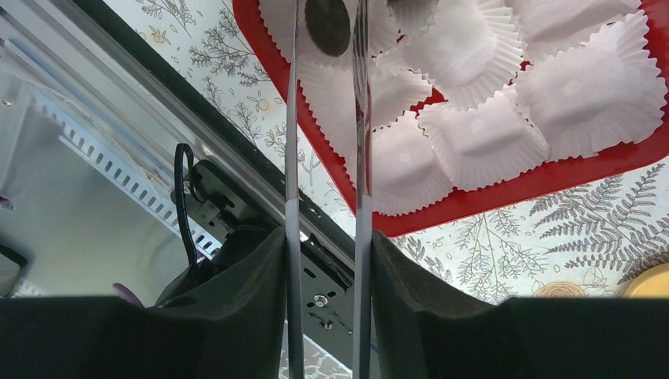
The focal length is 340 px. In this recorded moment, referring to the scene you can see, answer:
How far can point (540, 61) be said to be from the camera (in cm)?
18.8

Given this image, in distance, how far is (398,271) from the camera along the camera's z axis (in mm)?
96

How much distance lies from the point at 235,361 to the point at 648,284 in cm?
34.5

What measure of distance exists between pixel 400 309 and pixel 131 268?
0.47 metres

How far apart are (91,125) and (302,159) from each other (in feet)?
0.70

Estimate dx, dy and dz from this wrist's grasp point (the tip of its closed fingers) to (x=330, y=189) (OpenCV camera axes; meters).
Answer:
(-0.002, -0.022, 0.152)

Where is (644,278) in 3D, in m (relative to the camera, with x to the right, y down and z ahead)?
(0.246, 0.068, 0.268)

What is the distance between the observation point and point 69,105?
319mm

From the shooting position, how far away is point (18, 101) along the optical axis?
0.33 meters

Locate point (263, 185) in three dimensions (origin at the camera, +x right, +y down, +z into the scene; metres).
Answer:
(-0.071, -0.008, 0.328)

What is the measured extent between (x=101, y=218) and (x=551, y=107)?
0.47m

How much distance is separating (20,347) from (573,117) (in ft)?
0.87

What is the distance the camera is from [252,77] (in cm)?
26.2

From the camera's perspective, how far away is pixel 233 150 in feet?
1.05

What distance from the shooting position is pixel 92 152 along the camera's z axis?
0.35m

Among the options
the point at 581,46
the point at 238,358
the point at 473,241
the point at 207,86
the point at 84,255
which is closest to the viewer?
the point at 238,358

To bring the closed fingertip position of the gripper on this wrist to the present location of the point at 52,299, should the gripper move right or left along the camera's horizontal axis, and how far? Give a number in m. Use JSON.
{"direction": "left", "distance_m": 0.027}

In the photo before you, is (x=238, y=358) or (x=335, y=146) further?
(x=335, y=146)

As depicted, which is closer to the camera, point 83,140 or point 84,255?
point 83,140

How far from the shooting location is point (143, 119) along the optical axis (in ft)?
1.01

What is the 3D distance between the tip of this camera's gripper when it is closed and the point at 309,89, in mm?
120

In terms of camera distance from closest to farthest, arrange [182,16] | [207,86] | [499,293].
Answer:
1. [182,16]
2. [207,86]
3. [499,293]

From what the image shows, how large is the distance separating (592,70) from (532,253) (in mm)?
153

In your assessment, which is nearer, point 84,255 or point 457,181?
point 457,181

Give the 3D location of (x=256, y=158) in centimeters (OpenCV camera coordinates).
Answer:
(-7.4, -3.3, 31.6)

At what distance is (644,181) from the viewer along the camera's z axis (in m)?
0.23

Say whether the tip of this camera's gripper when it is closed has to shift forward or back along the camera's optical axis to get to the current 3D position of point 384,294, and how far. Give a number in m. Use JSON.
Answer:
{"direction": "back", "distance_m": 0.047}
